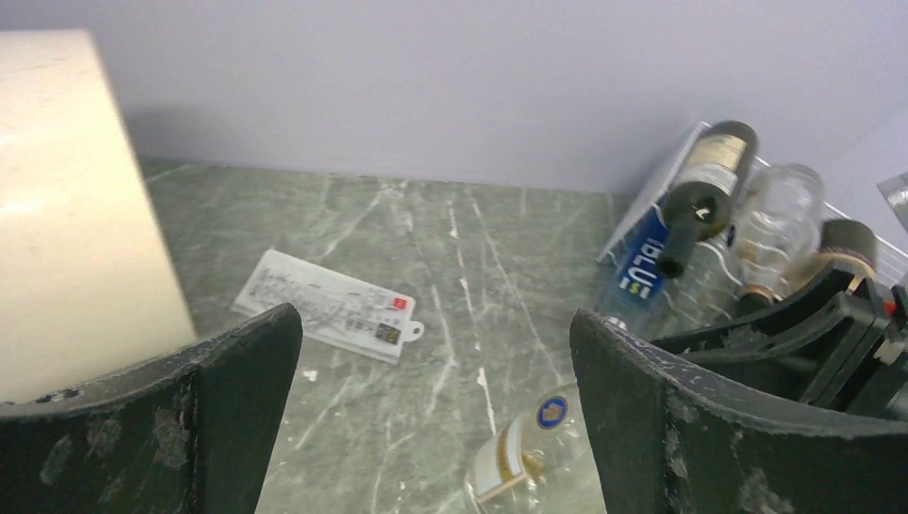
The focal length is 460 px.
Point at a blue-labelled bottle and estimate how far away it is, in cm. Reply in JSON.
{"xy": [625, 304], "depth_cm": 51.9}
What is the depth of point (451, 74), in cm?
51.7
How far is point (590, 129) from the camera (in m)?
0.618
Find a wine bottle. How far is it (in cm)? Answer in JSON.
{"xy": [705, 192], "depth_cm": 50.6}
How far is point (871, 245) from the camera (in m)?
0.545
